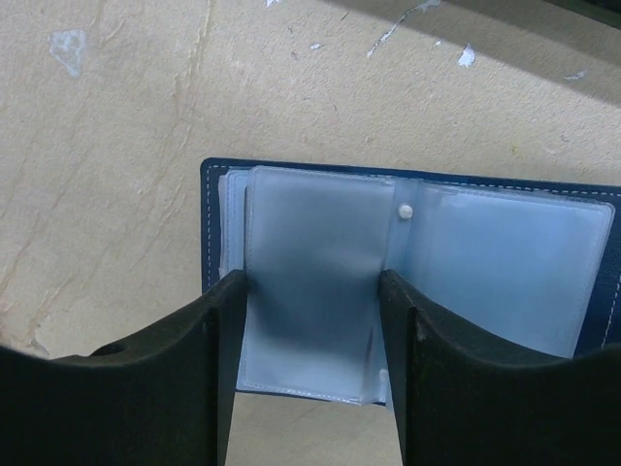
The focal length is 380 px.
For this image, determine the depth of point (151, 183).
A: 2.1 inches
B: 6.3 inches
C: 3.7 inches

B

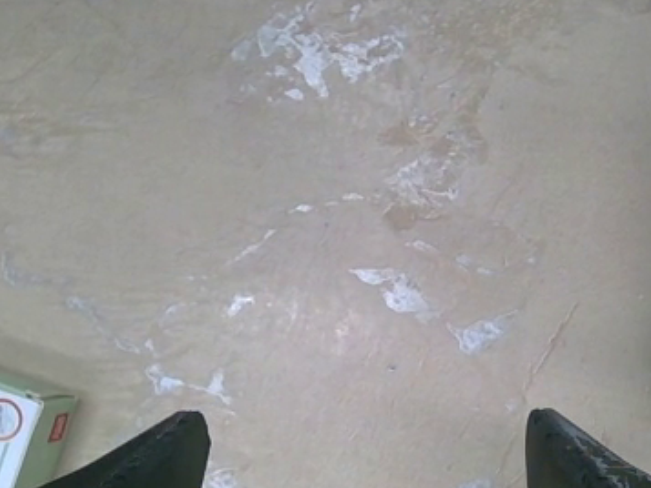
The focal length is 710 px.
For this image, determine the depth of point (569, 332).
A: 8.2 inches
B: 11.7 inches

B

